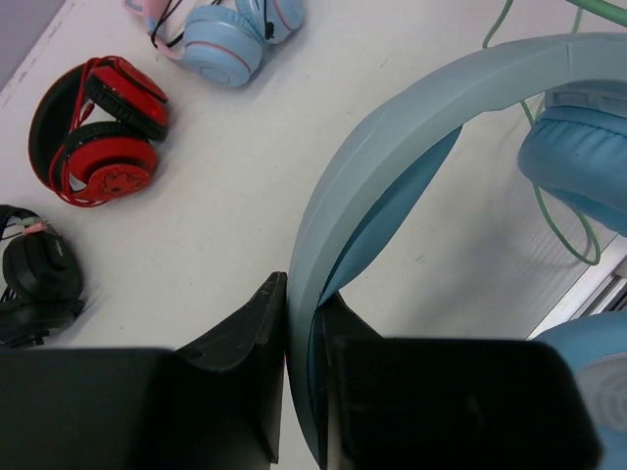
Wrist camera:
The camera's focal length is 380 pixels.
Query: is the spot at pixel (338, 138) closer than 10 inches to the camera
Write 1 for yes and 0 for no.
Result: 0
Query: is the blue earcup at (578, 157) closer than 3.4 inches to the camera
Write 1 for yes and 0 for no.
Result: 0
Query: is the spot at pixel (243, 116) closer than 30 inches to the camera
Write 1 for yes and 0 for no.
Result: 1
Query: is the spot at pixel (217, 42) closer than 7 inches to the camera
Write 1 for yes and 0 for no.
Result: 0
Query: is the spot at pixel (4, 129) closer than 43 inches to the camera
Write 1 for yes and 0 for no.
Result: 1
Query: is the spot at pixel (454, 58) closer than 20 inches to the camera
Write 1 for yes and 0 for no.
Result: 1
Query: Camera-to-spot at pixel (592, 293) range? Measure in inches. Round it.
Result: 13 inches.
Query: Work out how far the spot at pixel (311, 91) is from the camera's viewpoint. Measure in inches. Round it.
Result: Roughly 16 inches from the viewpoint.
